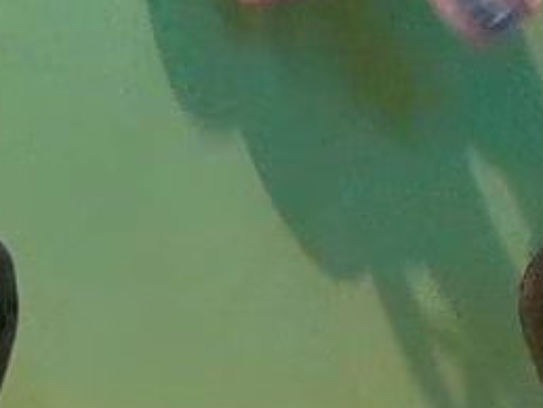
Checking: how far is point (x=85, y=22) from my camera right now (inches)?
7.1 inches

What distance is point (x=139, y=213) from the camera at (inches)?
8.1 inches

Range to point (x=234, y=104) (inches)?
8.0 inches

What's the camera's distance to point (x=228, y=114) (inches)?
8.0 inches

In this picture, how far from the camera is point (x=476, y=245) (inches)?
10.2 inches

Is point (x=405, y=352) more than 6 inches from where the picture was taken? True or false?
true

